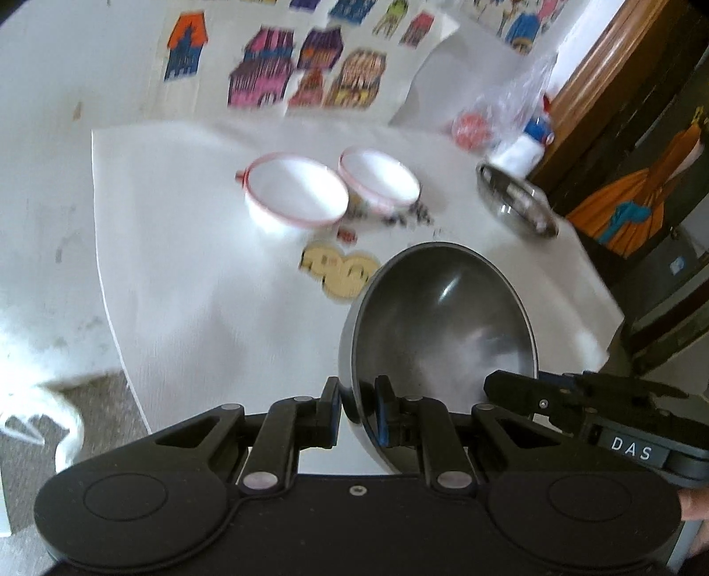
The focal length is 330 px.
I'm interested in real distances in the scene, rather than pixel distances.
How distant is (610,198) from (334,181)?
1024 millimetres

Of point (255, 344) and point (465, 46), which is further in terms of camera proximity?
point (465, 46)

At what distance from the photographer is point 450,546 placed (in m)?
0.043

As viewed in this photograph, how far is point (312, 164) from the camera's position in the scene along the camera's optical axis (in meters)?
0.276

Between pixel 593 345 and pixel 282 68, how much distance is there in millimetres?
540

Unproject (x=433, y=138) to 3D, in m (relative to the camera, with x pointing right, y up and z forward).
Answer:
(0.136, 0.305, 0.534)

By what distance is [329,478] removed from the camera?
6.2cm

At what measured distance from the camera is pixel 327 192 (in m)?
0.278

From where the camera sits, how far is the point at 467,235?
38.8 centimetres

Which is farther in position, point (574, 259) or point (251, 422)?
point (574, 259)

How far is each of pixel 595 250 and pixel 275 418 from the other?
1.394 m

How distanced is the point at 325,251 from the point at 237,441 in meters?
0.214

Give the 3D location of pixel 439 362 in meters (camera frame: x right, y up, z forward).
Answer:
(0.047, -0.031, 0.184)

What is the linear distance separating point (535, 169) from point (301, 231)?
635 millimetres

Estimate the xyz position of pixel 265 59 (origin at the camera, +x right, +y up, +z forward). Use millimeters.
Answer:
(-106, 286, 293)

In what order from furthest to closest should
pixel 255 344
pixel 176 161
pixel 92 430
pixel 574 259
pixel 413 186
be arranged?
pixel 92 430 → pixel 574 259 → pixel 413 186 → pixel 176 161 → pixel 255 344

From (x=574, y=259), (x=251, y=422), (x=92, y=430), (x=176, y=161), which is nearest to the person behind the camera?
(x=251, y=422)

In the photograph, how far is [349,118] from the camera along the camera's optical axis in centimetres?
43.6

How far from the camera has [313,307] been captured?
24.3cm

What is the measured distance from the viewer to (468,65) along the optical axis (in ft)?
1.448

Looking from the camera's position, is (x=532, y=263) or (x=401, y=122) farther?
(x=401, y=122)

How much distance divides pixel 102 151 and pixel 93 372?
0.620 m

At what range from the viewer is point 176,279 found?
0.207 m
